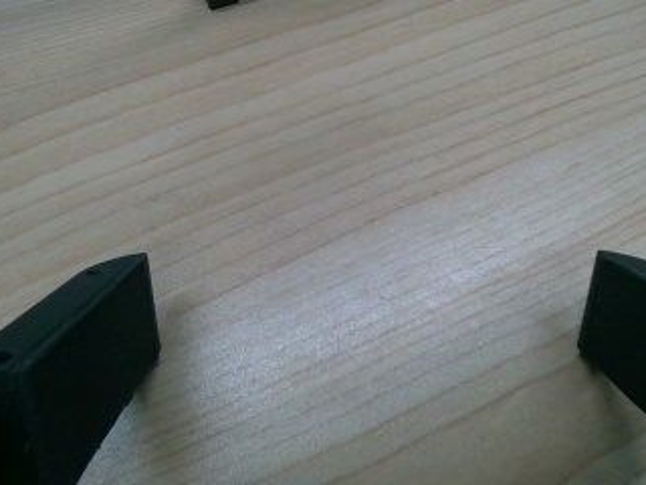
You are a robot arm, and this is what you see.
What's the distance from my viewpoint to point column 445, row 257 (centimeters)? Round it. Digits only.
15
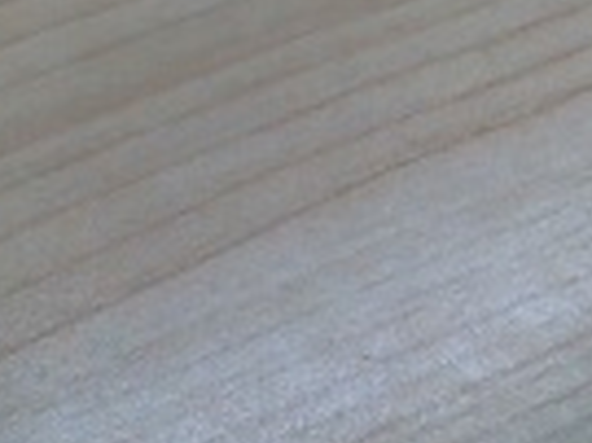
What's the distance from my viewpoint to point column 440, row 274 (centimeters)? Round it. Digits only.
15
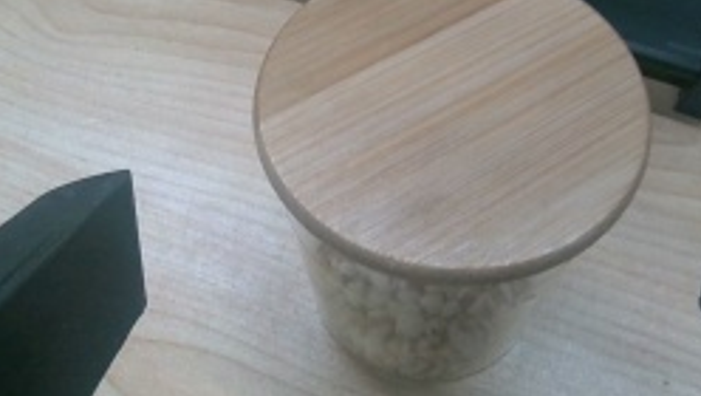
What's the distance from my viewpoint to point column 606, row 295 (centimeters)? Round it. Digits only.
16
